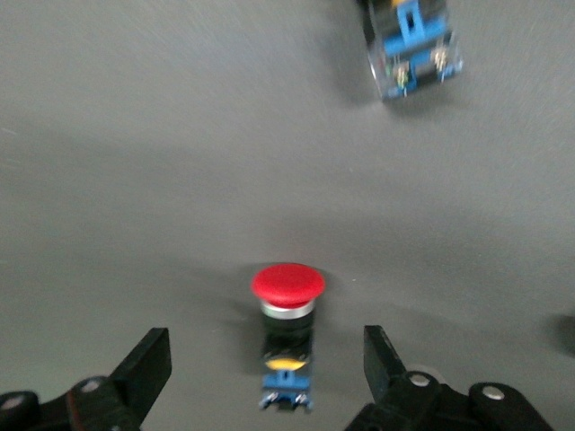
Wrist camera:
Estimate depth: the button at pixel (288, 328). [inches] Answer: About 7.6 in from the camera.
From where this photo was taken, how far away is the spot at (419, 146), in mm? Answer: 185 mm from the camera.
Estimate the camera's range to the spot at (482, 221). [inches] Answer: About 7.6 in.
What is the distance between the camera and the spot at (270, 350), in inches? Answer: Maybe 7.6 in.
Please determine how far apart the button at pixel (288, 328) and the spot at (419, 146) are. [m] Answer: Best guess: 0.121 m.
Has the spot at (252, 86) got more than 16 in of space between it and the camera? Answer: No.
